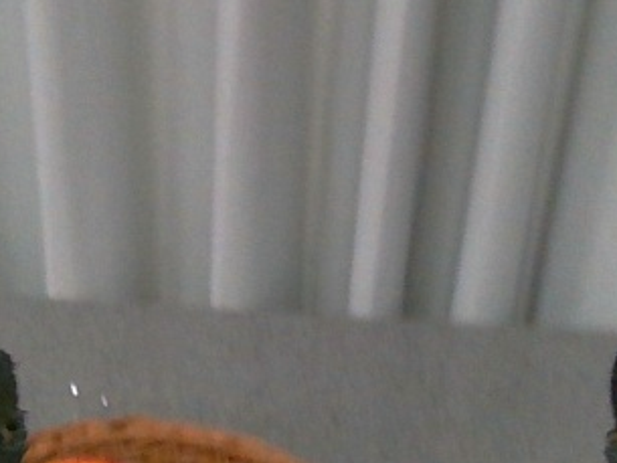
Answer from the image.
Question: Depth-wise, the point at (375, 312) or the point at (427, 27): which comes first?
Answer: point at (427, 27)

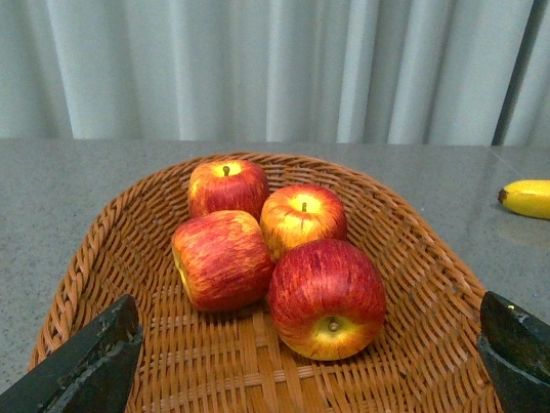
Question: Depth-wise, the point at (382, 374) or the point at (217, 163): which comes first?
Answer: point at (382, 374)

